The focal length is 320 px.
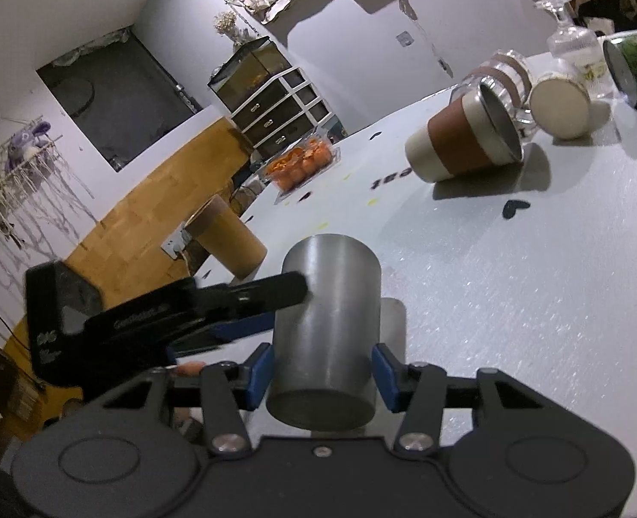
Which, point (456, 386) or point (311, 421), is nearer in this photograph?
point (456, 386)

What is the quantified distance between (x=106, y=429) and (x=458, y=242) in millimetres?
243

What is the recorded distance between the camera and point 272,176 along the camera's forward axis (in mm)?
680

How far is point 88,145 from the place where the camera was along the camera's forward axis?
1053 mm

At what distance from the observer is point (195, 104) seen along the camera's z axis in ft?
5.030

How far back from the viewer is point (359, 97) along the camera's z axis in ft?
4.099

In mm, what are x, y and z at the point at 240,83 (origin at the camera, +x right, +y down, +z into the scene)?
(-346, -774, 1224)

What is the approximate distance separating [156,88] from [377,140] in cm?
148.0

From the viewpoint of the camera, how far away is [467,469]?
0.043 meters

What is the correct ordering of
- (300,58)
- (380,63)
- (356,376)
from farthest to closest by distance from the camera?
1. (300,58)
2. (380,63)
3. (356,376)

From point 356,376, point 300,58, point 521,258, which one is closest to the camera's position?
point 356,376

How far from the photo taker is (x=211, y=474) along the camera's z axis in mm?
45

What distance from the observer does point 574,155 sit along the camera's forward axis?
0.199 metres

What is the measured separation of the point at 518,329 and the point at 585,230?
0.086 metres

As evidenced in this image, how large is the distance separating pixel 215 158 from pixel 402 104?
0.931 metres

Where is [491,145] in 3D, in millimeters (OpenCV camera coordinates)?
(141, -95, 224)

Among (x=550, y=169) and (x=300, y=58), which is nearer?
(x=550, y=169)

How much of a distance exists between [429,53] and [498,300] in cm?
119.1

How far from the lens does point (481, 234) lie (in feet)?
0.720

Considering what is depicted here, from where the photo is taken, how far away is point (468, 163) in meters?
0.253

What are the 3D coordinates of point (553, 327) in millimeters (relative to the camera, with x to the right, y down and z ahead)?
(123, 35, 131)

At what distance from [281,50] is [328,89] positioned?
0.928 feet

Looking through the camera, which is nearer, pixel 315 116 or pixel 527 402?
pixel 527 402
